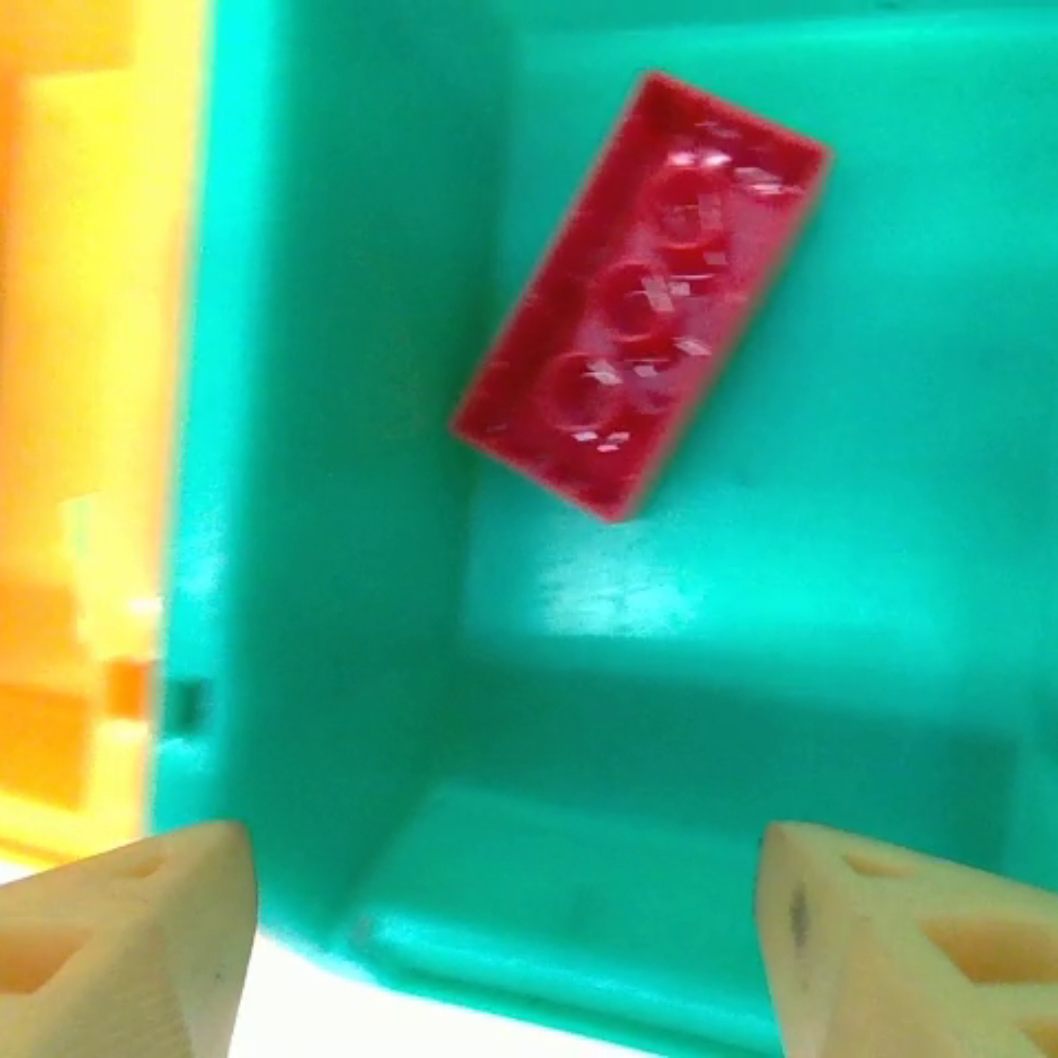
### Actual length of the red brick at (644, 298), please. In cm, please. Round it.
6 centimetres

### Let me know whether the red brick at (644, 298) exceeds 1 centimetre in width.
yes

